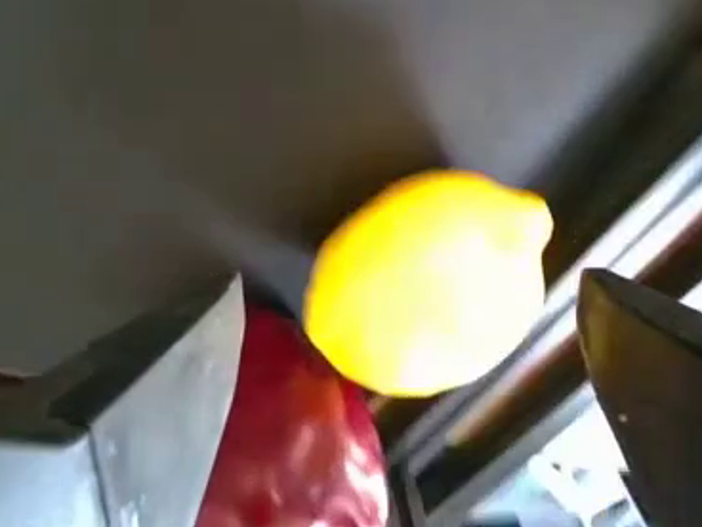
Prompt: Trimming the image from the top edge downward, which of the red pepper at pixel (296, 476) or the lemon stays visible longer?
Response: the red pepper

Prompt: Project the centers of the red pepper at pixel (296, 476) and the lemon onto the image's horizontal axis. Which end of the resulting interval, left or right, comes from the red pepper at pixel (296, 476)?
Response: left

Prompt: If the red pepper at pixel (296, 476) and the lemon were packed in a box in reverse order from how the photo shows them, which side would the lemon be on, right or left?
Response: left

